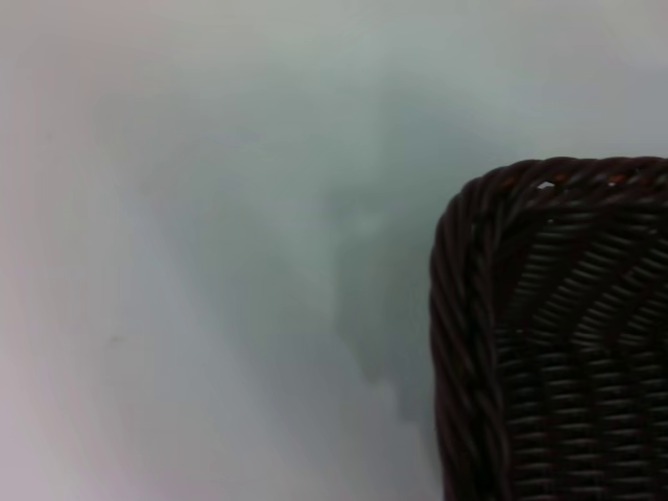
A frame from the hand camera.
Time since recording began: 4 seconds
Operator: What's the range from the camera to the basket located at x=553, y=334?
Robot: 29.5 cm
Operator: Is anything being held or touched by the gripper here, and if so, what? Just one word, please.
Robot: Nothing
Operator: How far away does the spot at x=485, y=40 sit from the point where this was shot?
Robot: 36.8 cm
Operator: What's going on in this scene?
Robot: A dark brown woven basket with a thick, braided rim comes into view at the lower right, with only one corner showing. The rest of the view is a blurry, pale surface with soft shadows on it.
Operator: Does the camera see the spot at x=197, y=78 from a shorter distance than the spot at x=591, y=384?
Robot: No
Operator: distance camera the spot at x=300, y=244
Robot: 31.2 cm
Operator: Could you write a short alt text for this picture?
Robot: The corner of a dark brown woven basket against a plain, pale surface.
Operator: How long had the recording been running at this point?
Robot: The recording had been running for 4 seconds.
